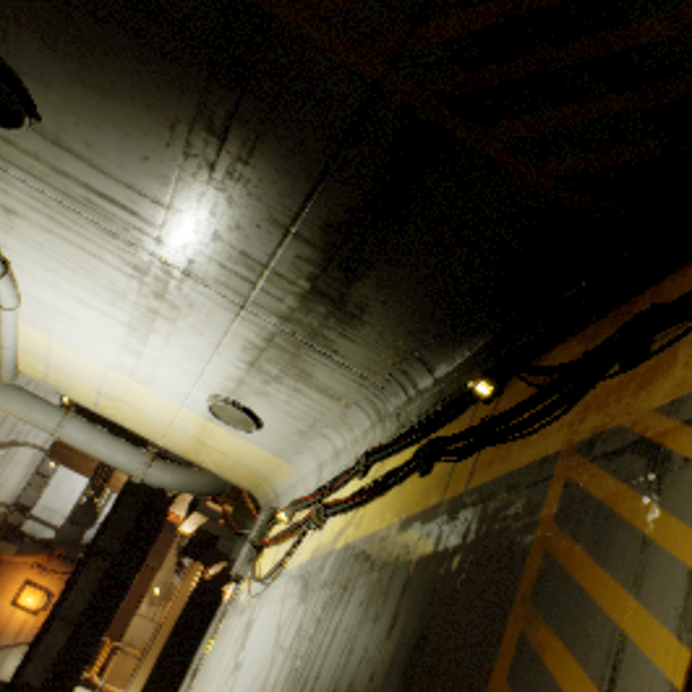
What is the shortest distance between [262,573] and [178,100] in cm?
738

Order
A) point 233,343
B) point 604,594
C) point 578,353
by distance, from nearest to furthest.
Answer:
point 604,594 < point 578,353 < point 233,343

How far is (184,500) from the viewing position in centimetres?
1791

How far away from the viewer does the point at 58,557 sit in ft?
80.1

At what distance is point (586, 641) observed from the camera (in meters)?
3.93

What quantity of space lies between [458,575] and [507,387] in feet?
5.74

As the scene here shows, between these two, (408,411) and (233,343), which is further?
(233,343)

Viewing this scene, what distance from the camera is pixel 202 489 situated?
584 inches

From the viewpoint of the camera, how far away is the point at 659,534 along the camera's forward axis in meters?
3.84

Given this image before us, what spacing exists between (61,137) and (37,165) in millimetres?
728

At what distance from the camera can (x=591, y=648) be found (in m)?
3.86

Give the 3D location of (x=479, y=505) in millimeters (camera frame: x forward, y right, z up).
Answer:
(6045, 995, -1187)

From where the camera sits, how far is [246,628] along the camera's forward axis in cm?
1108

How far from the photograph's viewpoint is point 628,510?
13.8 ft

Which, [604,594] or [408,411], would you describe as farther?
[408,411]

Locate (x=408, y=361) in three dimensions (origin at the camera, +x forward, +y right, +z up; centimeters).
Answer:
(878, 69, -19)

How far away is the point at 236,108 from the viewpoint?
6666 millimetres

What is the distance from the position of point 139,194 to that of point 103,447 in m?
7.19

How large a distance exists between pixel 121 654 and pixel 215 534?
9167 mm

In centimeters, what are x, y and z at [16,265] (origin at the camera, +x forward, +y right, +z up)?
(1069, -401, 96)

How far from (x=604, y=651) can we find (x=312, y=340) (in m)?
5.92

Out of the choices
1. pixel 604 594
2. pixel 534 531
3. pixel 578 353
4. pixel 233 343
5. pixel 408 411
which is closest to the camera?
pixel 604 594
